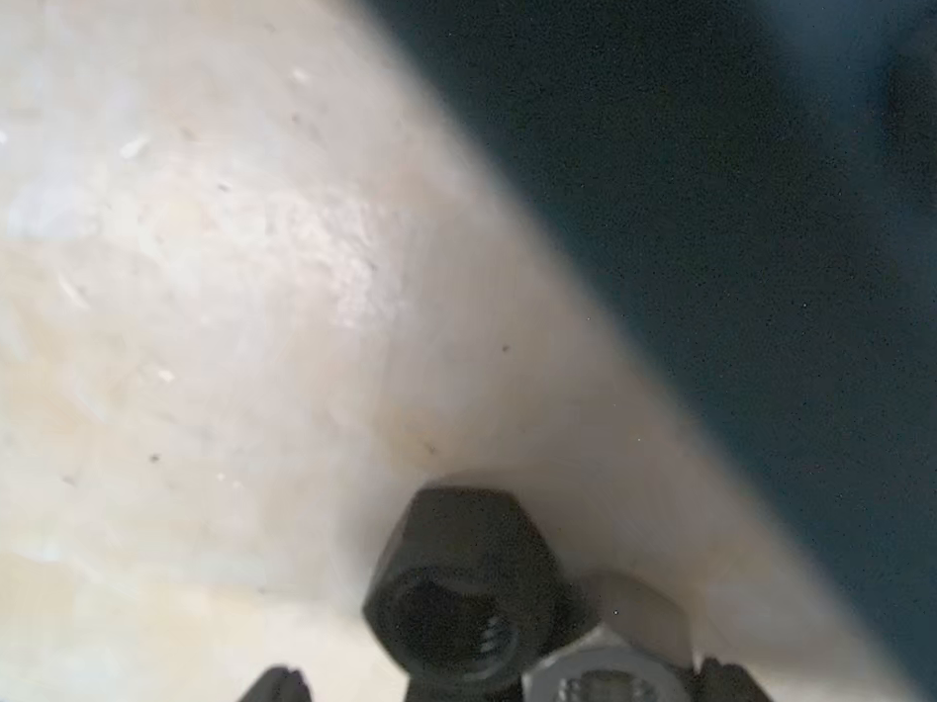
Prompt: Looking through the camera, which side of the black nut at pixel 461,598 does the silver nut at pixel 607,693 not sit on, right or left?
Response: Left

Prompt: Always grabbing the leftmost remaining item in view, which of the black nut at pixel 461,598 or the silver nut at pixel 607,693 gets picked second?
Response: The silver nut

